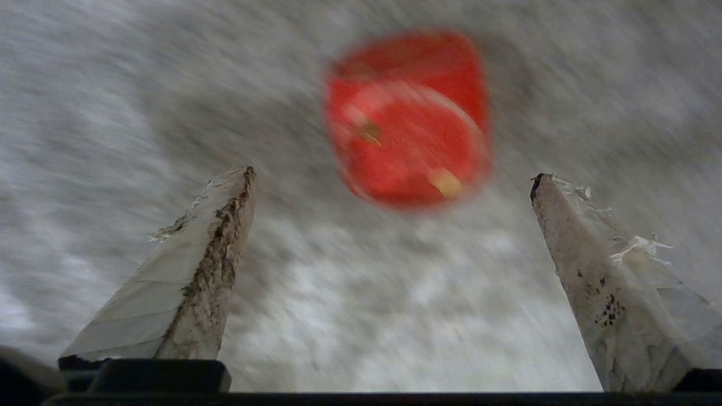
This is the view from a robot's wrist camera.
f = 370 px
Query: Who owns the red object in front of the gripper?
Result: I can't tell who owns it from a photo.
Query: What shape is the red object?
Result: It is roughly a cube with rounded corners.
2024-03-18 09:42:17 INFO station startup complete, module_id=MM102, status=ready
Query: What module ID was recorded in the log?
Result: MM102
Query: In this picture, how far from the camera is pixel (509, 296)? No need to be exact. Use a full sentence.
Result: The depth at pixel (509, 296) is 216 mm.
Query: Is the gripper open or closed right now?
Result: The gripper is open, with a wide gap between its two fingers.
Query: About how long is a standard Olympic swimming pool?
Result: 50 metres
